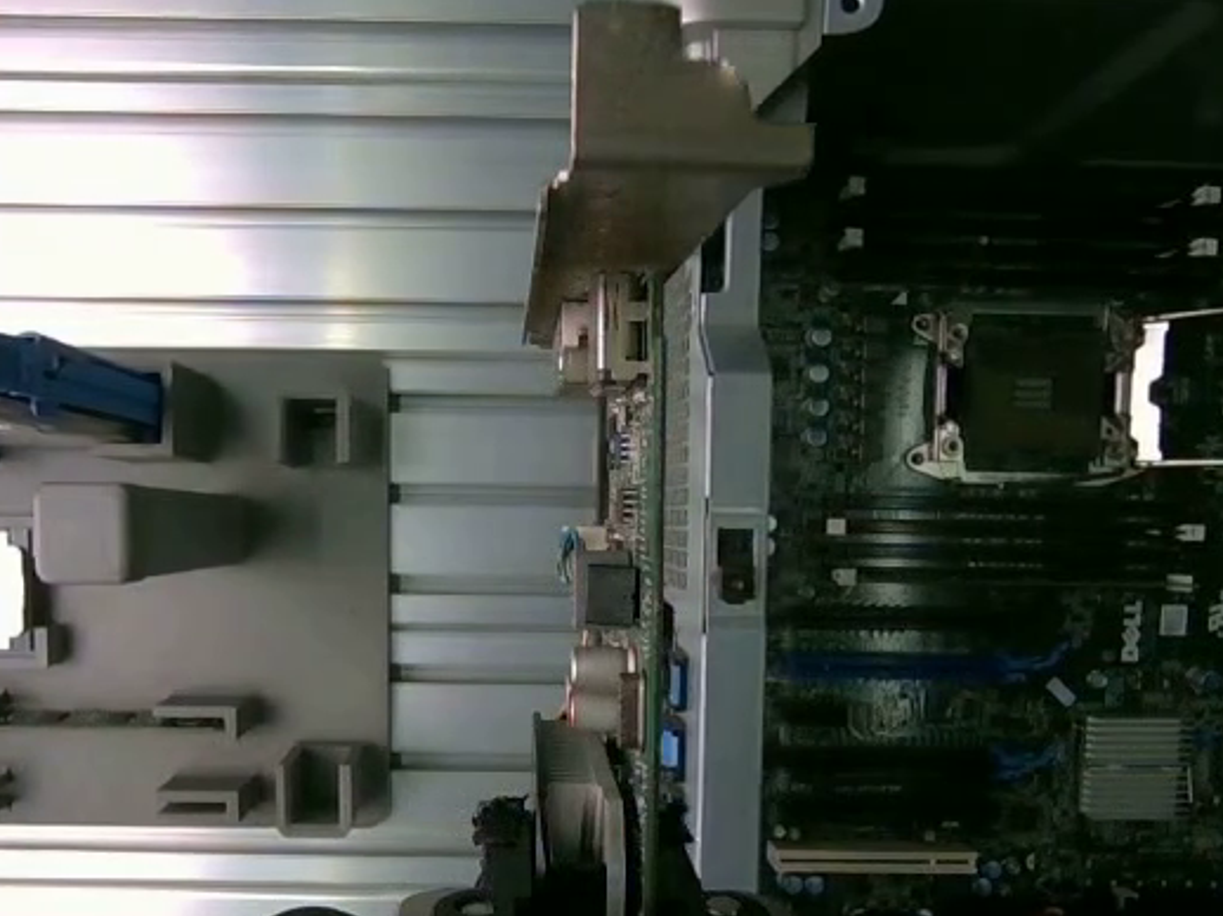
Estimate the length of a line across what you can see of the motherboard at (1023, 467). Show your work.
Real size ≈ 30.4 cm
Edge pixels: (1023, 180), (1023, 900)
Size in the image = 900 - 180 = 720 px
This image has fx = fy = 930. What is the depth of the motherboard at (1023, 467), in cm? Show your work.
Depth = focal length · real size / size in the image = 930 · 30.4 / 720 = 39.3 cm
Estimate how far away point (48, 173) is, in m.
0.399
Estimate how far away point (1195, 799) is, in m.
0.397
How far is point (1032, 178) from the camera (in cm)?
37.8
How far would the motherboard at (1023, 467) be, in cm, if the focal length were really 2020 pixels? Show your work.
Depth = focal length · real size / size in the image = 2020 · 30.4 / 720 = 85.3 cm
